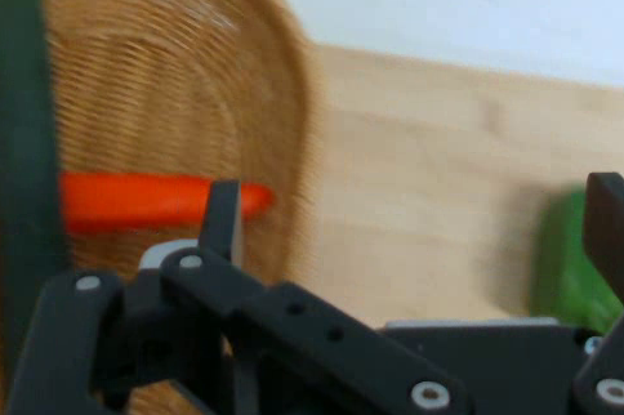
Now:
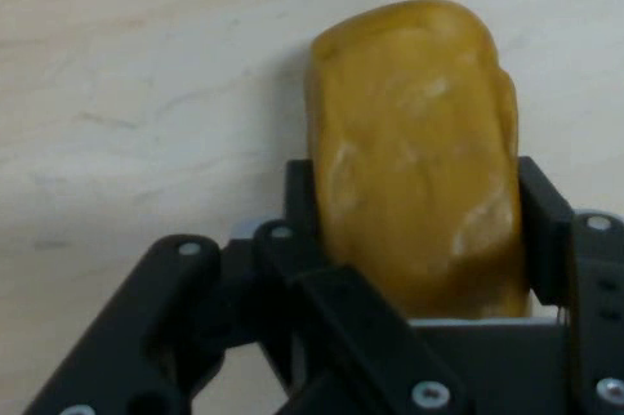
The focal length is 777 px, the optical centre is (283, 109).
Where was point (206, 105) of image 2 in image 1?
out of view
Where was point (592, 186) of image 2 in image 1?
out of view
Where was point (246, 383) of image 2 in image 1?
out of view
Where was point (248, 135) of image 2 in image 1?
out of view
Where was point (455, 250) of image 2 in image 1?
out of view
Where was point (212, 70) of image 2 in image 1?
out of view
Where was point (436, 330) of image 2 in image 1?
on the gripper
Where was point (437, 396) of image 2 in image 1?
on the gripper
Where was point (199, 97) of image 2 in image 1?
out of view
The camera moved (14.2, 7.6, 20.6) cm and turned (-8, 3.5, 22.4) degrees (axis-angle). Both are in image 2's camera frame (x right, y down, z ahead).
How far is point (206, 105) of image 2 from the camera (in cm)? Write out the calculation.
Same point in image 1: out of view, so can't triangulate
Estimated depth ≈ 22.3 cm
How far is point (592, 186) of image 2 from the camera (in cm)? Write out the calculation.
Same point in image 1: out of view, so can't triangulate
Estimated depth ≈ 21.4 cm
